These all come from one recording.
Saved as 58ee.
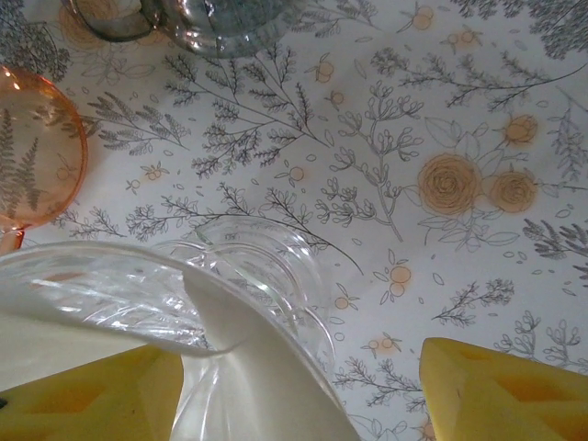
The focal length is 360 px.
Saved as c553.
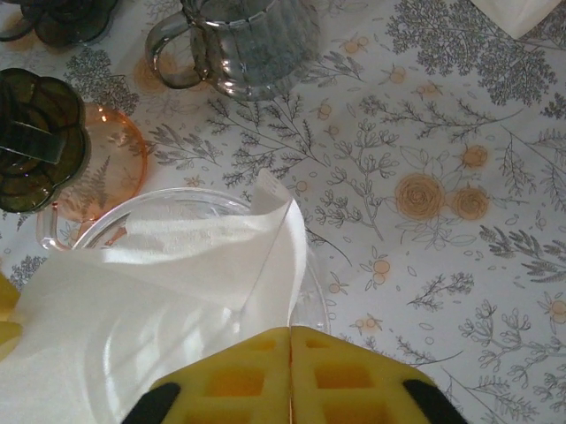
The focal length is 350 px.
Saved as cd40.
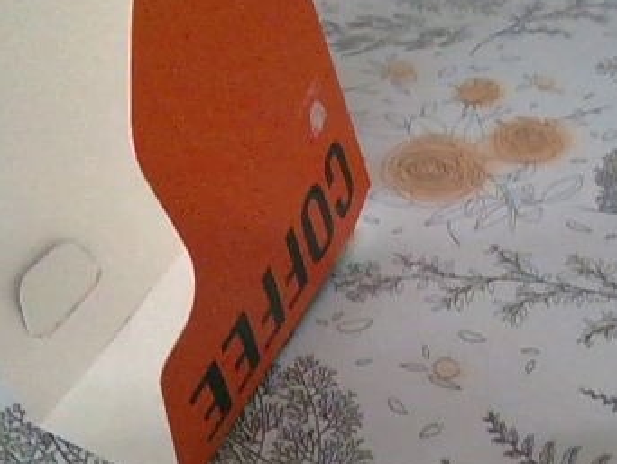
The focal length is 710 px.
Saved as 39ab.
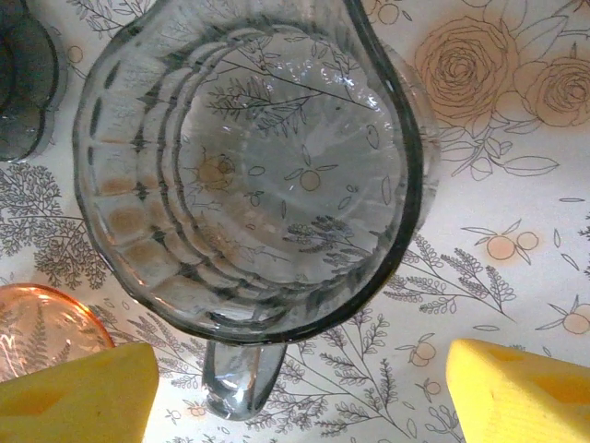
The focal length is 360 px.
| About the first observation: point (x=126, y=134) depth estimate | 9.4in. |
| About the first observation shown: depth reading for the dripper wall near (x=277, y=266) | 9.4in. |
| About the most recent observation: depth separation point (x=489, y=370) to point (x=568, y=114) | 2.7in. |
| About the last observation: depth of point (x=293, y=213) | 6.8in. |
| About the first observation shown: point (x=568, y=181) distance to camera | 8.9in. |
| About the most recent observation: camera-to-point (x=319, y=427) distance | 7.6in. |
